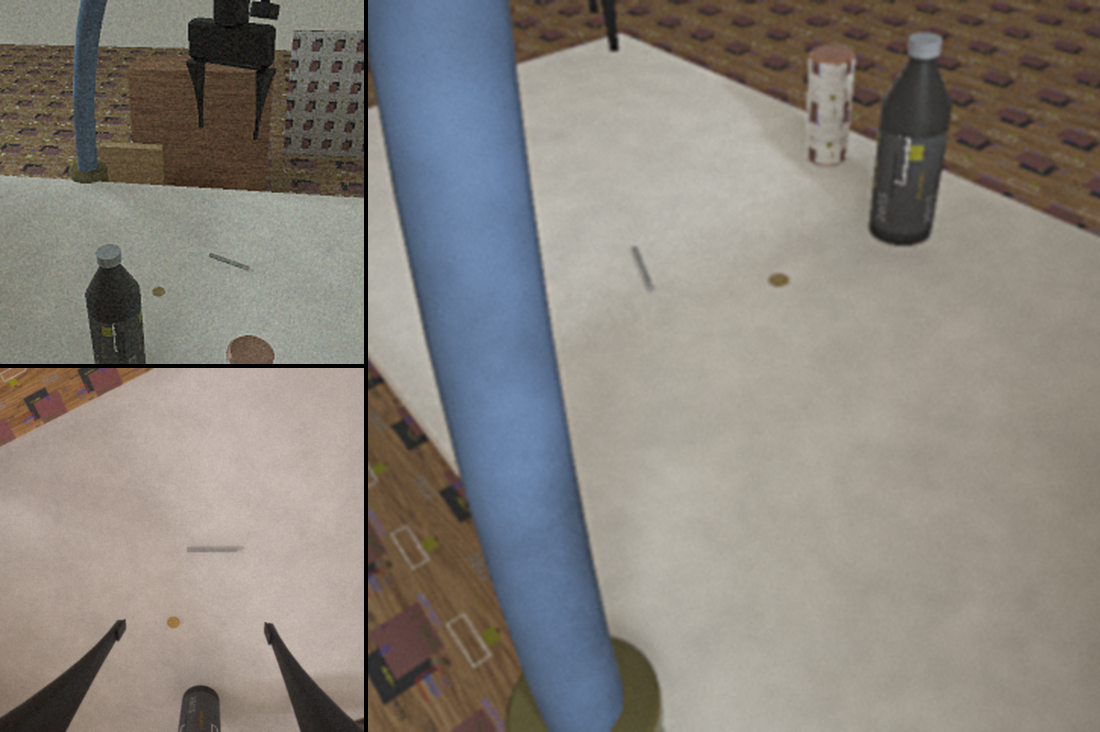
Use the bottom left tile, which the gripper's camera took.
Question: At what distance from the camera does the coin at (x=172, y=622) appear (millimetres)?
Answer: It's 451 mm away.

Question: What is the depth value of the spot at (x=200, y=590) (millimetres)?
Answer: The spot at (x=200, y=590) sits about 434 mm away.

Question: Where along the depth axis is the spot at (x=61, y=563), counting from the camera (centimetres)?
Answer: About 44.8 cm from the camera.

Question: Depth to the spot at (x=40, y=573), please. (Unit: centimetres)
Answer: 45.7 cm from the camera.

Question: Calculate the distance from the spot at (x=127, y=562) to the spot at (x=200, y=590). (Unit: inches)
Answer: I get 5.0 in.

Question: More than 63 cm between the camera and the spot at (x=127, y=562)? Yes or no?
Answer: no

